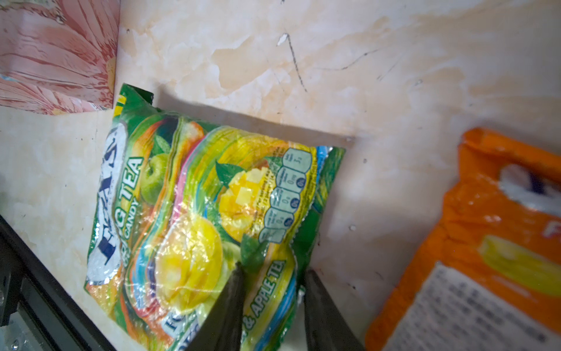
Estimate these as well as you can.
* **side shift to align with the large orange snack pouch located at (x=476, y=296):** 59 millimetres right
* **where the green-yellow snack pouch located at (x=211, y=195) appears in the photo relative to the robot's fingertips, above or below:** above
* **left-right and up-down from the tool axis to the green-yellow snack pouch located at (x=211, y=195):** 26 millimetres left and 38 millimetres up
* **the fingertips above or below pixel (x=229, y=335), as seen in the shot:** above
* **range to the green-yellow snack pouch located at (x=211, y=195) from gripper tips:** 47 millimetres
